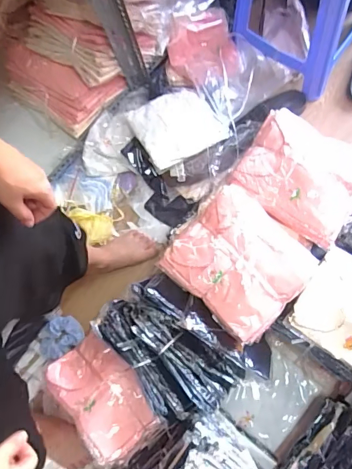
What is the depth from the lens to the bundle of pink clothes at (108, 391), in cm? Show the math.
Opposite edges: (69, 351), (137, 448)
Physical span across the view ~ 28.5 cm
Span in the image = sqrt((137 - 69)**2 + (448 - 351)**2) = 118 px
Focal length ~ 410 px
Depth = focal length * physical span / span in the image = 410 * 28.5 / 118 = 99.0 cm
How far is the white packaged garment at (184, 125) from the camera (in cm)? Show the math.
Opposite edges: (149, 159), (226, 118)
Physical span across the view ~ 25.6 cm
Span in the image = sqrt((226 - 149)**2 + (159 - 118)**2) = 87 px
Depth = focal length * physical span / span in the image = 410 * 25.6 / 87 = 120.6 cm
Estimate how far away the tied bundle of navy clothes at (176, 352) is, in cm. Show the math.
Opposite edges: (98, 318), (218, 405)
Physical span across the view ~ 33.4 cm
Span in the image = sqrt((218 - 98)**2 + (405 - 318)**2) = 148 px
Depth = focal length * physical span / span in the image = 410 * 33.4 / 148 = 92.5 cm
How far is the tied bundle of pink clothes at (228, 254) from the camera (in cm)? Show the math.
Opposite edges: (186, 223), (283, 310)
Physical span across the view ~ 28.3 cm
Span in the image = sqrt((283 - 186)**2 + (310 - 223)**2) = 130 px
Depth = focal length * physical span / span in the image = 410 * 28.3 / 130 = 89.3 cm
